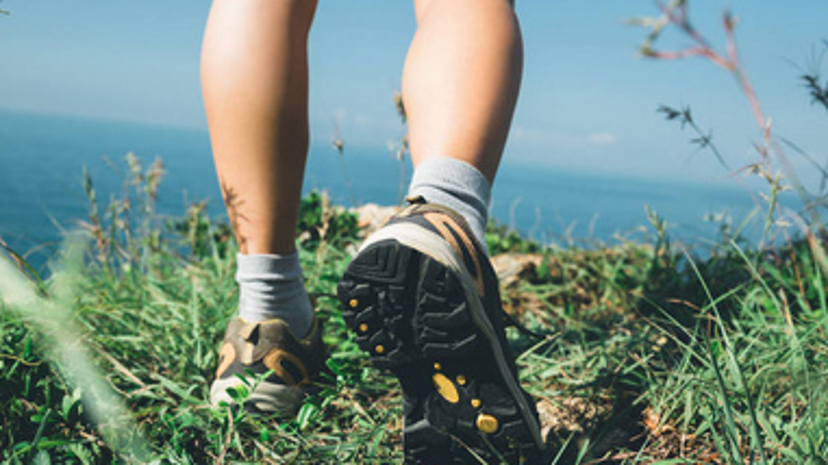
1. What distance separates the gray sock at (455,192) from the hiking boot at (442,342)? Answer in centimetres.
15.2
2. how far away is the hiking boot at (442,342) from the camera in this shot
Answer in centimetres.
67.3
